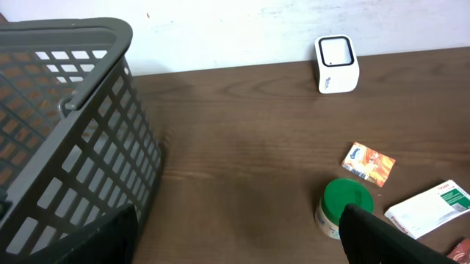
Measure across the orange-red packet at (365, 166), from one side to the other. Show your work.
Actual size ≈ 5.4 cm
Edge pixels: (361, 177), (374, 150)
Size in pixels = √((374 − 361)² + (177 − 150)²) = 30 px
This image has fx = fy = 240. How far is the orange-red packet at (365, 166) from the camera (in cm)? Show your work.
Distance = focal length × actual size / size in pixels = 240 × 5.4 / 30 = 43.2 cm
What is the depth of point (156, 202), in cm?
44.4
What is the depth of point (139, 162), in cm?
36.3
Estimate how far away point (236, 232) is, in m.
0.40
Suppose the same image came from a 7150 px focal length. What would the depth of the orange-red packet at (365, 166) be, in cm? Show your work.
Distance = focal length × actual size / size in pixels = 7150 × 5.4 / 30 = 1287.0 cm
